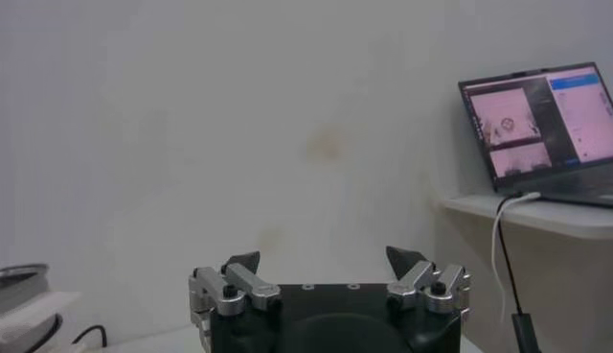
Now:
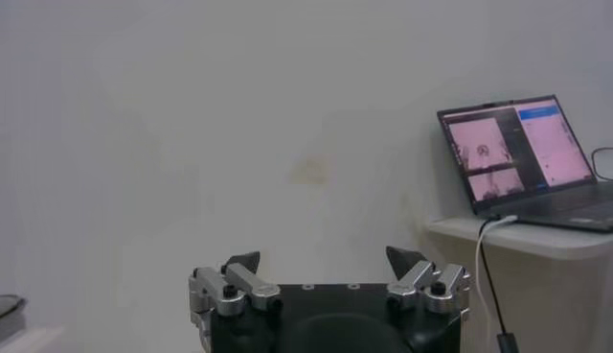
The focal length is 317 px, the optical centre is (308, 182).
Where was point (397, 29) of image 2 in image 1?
out of view
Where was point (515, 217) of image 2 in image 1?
[538, 194]
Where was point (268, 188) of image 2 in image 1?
[280, 162]
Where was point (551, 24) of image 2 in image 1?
out of view
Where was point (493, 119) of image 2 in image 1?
[521, 89]
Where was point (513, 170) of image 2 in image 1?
[541, 144]
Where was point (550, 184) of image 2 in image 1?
[581, 160]
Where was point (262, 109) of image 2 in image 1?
[274, 82]
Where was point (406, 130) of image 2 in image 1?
[425, 103]
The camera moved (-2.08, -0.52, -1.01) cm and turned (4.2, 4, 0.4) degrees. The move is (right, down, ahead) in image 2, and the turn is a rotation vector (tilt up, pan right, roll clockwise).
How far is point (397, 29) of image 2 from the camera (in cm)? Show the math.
Same point in image 1: out of view, so can't triangulate
Depth by eye: about 74.0 cm
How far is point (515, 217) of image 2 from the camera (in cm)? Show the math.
Same point in image 1: (538, 194)
Lens distortion: small
Without the rotation = (538, 194) rotated by (-4.2, -4, -0.4) degrees = (507, 215)
Shift in x = 507 - 515 = -8 px, too small to triangulate
Depth by eye: about 55.3 cm
